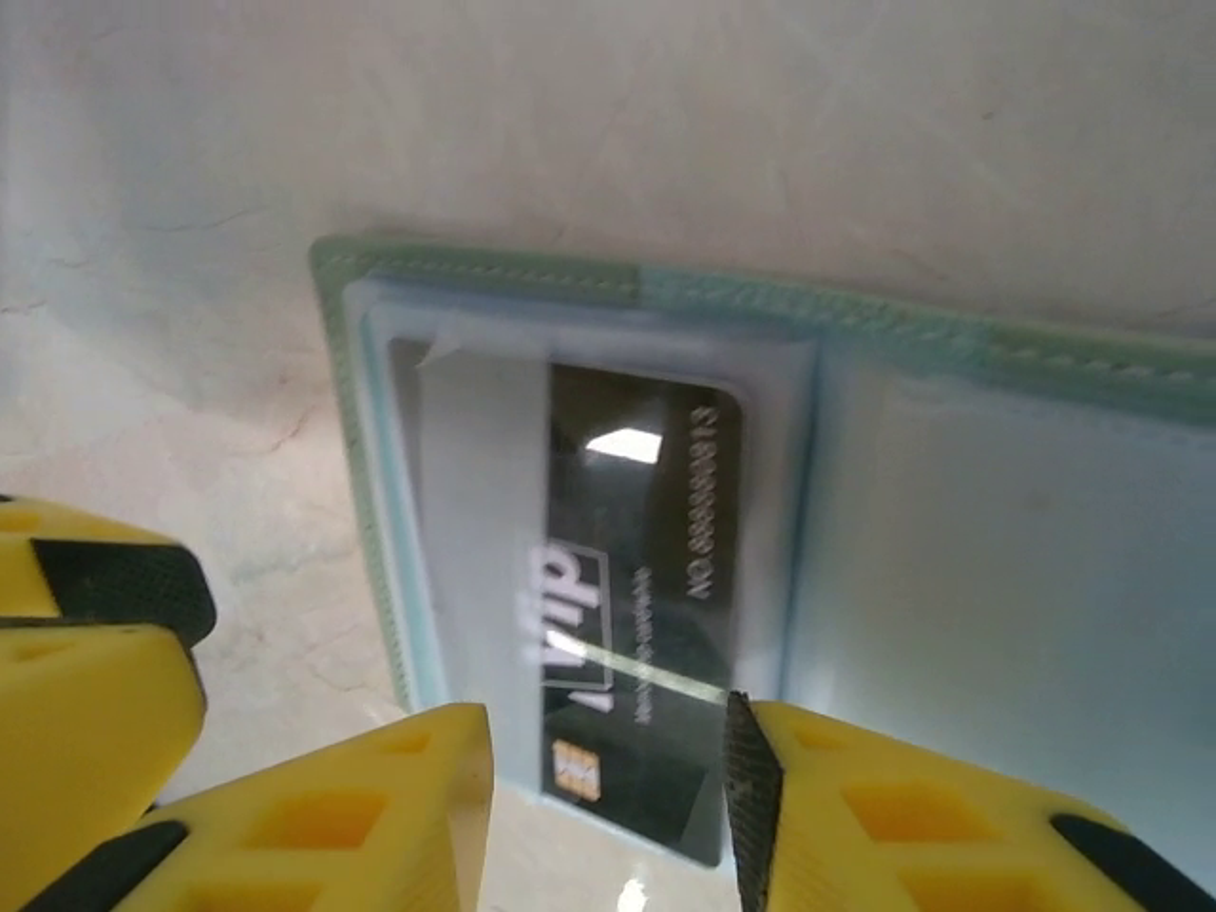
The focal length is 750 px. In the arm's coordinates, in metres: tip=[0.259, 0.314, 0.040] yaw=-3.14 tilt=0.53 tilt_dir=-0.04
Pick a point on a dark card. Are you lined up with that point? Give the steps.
Dark card: pixel (656, 551)
Going straight down, the gripper lands at: (671, 659)
Offset right in the picture ≈ -0.002 m
Offset up in the picture ≈ 0.018 m
Picture right, in the arm's axes = (cos(yaw), sin(yaw)) = (cos(-3.14), sin(-3.14)) = (-1.000, -0.002)
Picture up, in the arm's axes = (-sin(yaw), cos(yaw)) = (0.002, -1.000)
Move = offset right * picture right + offset up * picture up = -0.002 * (-1.000, -0.002) + 0.018 * (0.002, -1.000) = (0.002, -0.018) m
Goal = tip + move = (0.259, 0.314) + (0.002, -0.018) = (0.261, 0.296) m
Length of the move = sqrt(0.002^2 + (-0.018)^2) = 0.018 m
Lined up (within 0.02 m)? 0.018 < 0.02, so yes
